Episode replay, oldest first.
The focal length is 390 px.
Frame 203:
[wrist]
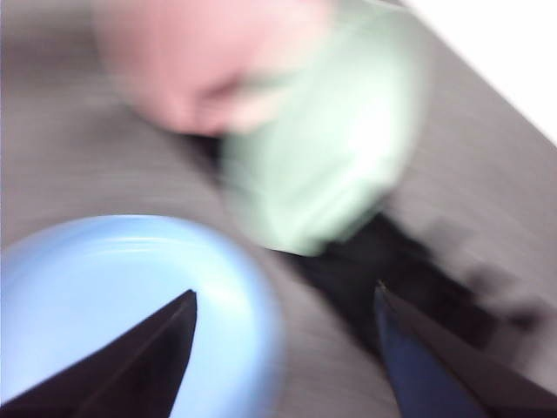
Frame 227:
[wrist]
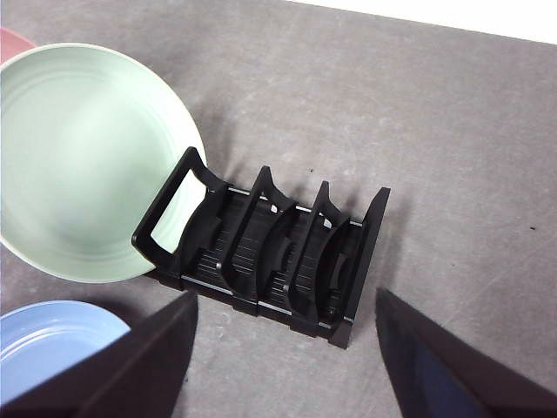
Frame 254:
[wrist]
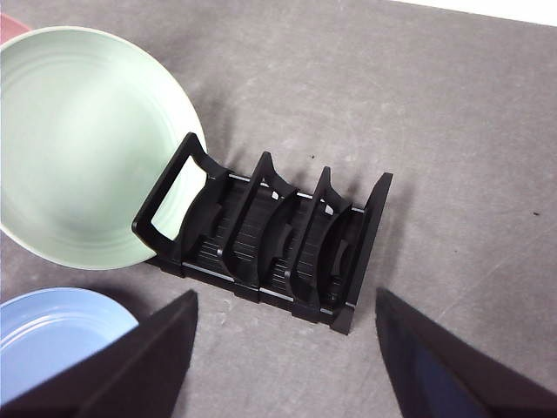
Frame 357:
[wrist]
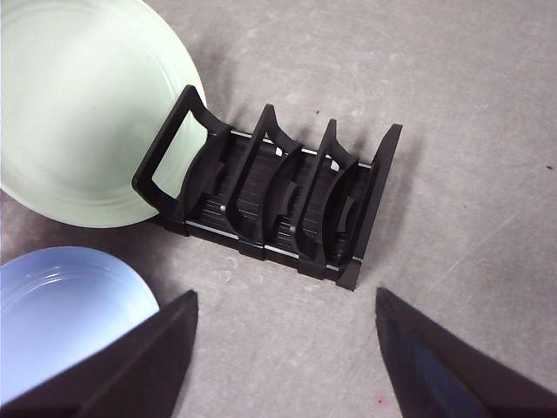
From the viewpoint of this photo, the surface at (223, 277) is 348 mm away.
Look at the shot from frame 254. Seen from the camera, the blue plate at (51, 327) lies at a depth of 344 mm.
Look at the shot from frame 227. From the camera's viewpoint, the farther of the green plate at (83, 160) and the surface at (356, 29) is the surface at (356, 29).
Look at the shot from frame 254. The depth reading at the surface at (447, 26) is 521 mm.
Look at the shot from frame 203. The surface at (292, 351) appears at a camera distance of 316 mm.
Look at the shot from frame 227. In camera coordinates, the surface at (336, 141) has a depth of 456 mm.
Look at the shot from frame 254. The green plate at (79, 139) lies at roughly 340 mm from the camera.
